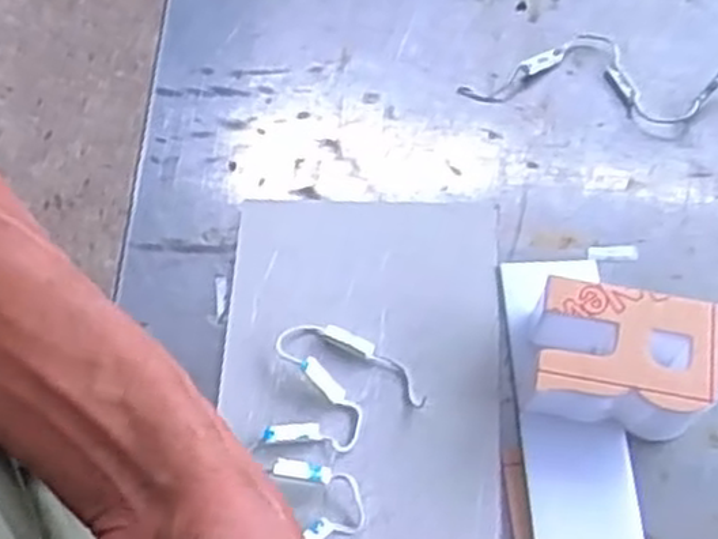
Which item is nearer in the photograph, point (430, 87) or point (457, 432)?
point (457, 432)

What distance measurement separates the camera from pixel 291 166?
539mm

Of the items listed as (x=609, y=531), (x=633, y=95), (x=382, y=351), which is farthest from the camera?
(x=633, y=95)

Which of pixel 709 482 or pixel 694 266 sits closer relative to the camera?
pixel 709 482

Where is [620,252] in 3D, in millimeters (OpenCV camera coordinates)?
(137, -9, 506)

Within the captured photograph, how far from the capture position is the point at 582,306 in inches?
17.57

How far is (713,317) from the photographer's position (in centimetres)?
44.1

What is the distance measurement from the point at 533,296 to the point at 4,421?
0.273m

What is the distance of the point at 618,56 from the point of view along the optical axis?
1.834ft

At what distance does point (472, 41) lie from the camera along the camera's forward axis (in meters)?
0.569

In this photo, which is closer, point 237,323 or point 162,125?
point 237,323

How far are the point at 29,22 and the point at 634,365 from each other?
4.589 ft

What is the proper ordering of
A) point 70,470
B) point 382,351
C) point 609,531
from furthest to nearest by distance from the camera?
point 382,351, point 609,531, point 70,470

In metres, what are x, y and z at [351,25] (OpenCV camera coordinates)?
(-0.004, -0.146, 0.578)

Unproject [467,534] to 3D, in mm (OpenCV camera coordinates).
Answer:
(50, 122, 445)

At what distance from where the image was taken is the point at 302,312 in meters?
0.493

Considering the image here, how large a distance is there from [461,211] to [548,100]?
89 mm

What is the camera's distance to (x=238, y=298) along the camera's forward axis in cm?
50.2

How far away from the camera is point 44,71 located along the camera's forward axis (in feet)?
5.046

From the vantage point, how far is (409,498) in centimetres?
45.1

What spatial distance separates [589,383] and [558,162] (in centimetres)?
15.1

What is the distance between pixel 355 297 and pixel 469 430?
0.089 meters

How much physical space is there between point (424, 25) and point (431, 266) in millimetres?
160
